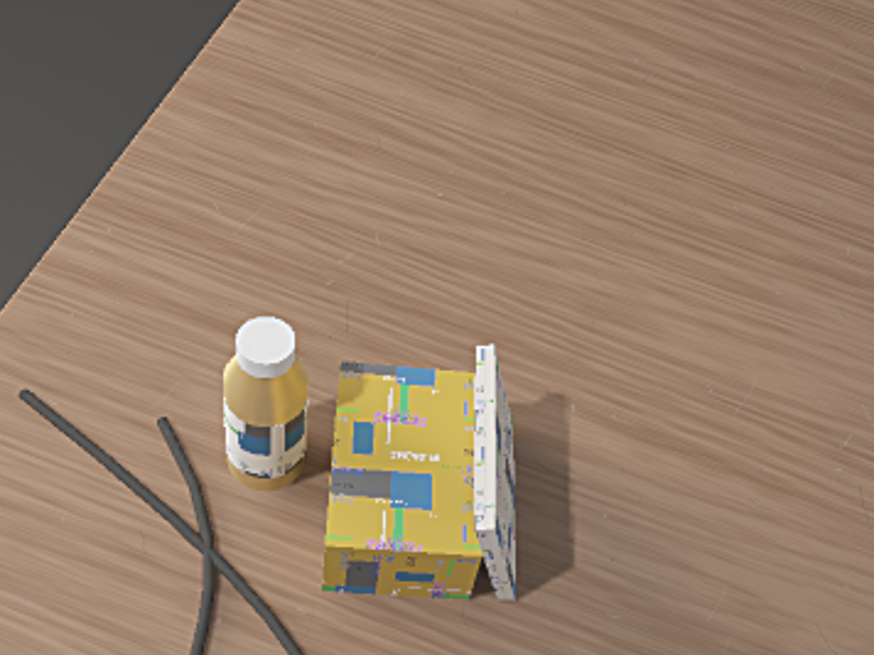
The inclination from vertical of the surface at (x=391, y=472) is 90 degrees.
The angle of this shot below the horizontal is 52 degrees.
